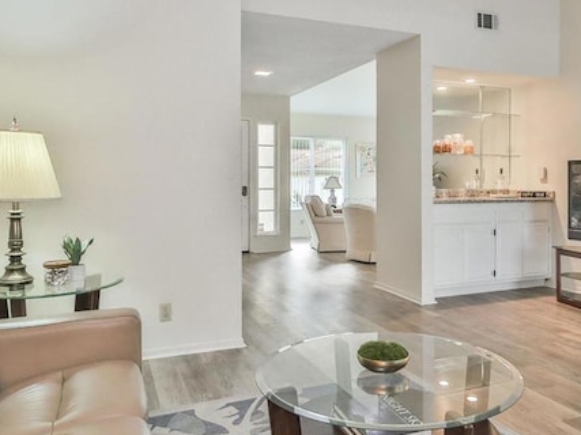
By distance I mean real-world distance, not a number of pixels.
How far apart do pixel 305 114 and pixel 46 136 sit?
8332mm

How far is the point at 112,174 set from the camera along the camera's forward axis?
10.4 ft

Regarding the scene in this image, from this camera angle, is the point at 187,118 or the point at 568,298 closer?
the point at 187,118

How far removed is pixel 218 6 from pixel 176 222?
4.72ft

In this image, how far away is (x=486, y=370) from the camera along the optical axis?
1.78m

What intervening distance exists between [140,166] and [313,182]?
810cm

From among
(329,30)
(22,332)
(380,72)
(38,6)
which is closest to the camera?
(22,332)

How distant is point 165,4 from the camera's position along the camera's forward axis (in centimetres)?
323

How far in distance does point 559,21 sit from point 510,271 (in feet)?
8.59

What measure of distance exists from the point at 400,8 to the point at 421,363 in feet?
11.3

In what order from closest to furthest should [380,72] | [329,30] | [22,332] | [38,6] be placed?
[22,332]
[38,6]
[329,30]
[380,72]

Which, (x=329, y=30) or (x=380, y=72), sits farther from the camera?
(x=380, y=72)

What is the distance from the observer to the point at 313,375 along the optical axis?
69.9 inches

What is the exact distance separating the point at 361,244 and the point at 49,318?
5530 mm

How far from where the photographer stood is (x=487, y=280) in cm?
495

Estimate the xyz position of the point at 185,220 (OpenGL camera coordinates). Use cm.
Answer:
(-67, -2, -332)

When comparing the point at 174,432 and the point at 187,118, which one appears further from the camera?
the point at 187,118

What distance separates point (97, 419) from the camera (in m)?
1.51

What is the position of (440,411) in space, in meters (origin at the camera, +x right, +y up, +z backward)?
(0.44, -0.57, -1.46)

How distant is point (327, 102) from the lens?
9577 millimetres

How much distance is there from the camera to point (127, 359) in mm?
2077

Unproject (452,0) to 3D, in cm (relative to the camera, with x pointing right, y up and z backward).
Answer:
(150, 200, -452)

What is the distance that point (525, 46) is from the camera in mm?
4827
